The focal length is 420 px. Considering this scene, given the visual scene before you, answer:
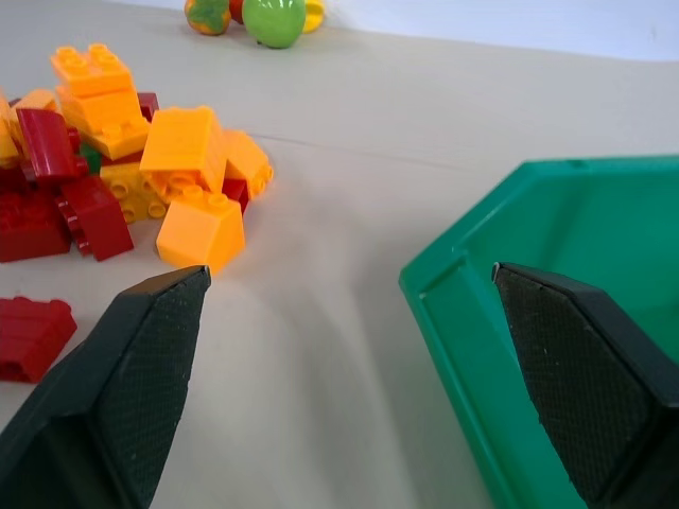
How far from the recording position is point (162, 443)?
74mm

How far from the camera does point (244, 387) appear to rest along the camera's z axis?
0.553 ft

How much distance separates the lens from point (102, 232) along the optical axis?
202mm

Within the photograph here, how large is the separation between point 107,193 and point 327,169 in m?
0.144

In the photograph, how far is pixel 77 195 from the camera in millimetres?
199

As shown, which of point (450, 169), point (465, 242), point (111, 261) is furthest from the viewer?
point (450, 169)

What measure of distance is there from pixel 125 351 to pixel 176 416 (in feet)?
0.083

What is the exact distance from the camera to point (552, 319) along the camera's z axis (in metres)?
0.077

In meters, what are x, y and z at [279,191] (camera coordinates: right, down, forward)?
(-0.035, -0.041, 0.270)

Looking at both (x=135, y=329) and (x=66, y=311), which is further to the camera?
(x=66, y=311)

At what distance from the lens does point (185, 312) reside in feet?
0.286

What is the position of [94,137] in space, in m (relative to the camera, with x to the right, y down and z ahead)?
(-0.127, -0.062, 0.220)

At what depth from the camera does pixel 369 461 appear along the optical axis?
0.149 metres

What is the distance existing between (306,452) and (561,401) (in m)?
0.102

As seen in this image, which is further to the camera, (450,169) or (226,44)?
(226,44)

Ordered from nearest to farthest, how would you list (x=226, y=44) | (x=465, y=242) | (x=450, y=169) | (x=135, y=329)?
(x=135, y=329) → (x=465, y=242) → (x=450, y=169) → (x=226, y=44)

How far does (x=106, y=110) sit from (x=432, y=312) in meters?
0.197

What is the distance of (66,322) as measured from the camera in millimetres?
173

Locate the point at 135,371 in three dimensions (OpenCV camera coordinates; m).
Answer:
(-0.030, 0.018, 0.063)

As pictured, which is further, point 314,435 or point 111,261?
point 111,261

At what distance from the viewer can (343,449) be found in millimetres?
152

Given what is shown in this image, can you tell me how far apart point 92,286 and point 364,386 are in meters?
0.139

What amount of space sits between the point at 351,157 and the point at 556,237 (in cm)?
17.8
